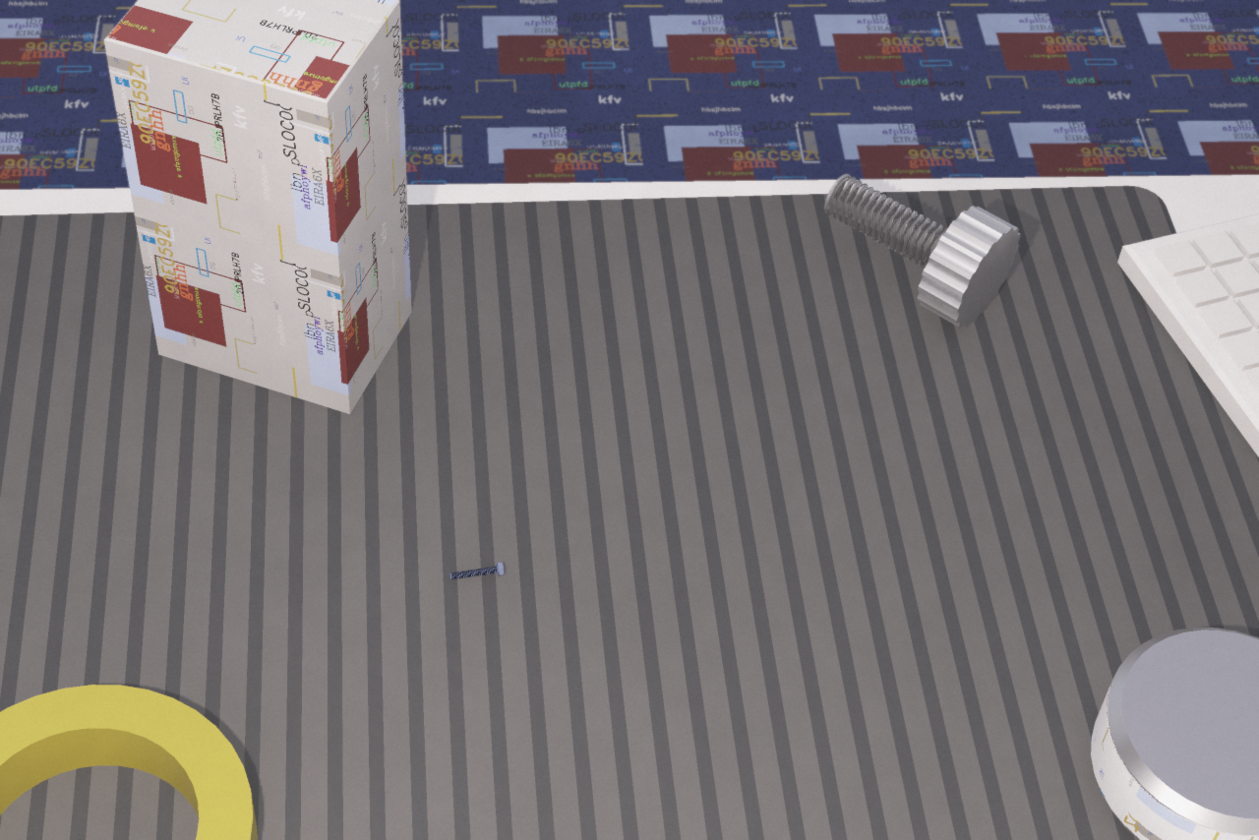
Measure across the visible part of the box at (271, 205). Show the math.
True size ≈ 10.4 cm
Endpoints: (134, 211), (406, 200)
Size in the image = √((406 - 134)² + (211 - 200)²) = 272 px
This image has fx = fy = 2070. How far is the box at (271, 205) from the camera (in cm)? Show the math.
Distance = focal length · true size / size in the image = 2070 · 10.4 / 272 = 79.1 cm
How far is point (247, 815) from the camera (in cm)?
68.5
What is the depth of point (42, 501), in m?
0.80
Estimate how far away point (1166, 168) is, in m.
2.09
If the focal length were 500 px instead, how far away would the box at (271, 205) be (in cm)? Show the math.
Distance = focal length · true size / size in the image = 500 · 10.4 / 272 = 19.1 cm
